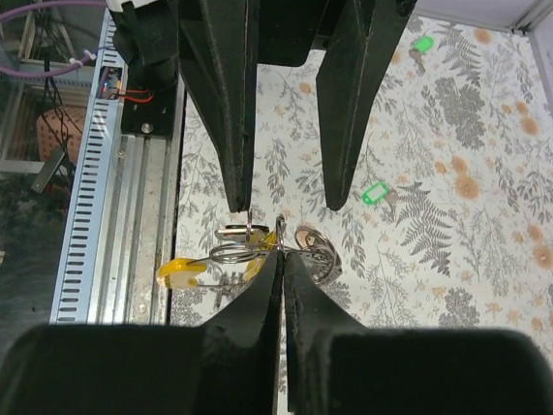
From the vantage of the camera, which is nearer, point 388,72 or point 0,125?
point 388,72

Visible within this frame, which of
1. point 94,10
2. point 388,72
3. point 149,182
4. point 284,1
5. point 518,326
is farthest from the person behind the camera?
point 388,72

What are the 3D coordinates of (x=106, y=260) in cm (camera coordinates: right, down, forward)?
(-21.3, 6.6, 47.7)

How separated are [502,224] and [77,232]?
0.642m

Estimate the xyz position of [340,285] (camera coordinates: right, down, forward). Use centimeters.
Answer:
(8.9, 10.9, 52.7)

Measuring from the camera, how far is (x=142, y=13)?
432 millimetres

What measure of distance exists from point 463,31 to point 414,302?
57.2 centimetres

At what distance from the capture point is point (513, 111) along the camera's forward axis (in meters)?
0.714

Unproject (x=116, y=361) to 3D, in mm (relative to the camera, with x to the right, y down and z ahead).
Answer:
(-14, 13, 33)

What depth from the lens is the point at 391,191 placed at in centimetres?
59.6

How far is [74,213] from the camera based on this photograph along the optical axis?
0.487 meters

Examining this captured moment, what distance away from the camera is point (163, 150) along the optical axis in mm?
541

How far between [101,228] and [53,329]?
0.497 metres

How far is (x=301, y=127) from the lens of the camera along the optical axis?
23.64 inches

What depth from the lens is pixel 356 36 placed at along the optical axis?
13.6 centimetres

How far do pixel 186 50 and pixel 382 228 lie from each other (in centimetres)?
46.2

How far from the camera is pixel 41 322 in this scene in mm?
440

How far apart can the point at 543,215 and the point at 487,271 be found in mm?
173

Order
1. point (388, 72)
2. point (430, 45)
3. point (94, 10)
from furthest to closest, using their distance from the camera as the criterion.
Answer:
point (430, 45) → point (388, 72) → point (94, 10)

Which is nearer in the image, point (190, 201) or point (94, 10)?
point (190, 201)

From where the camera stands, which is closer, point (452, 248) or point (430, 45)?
point (452, 248)

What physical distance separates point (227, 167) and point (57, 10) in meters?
0.626

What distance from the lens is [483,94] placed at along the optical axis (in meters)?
0.712
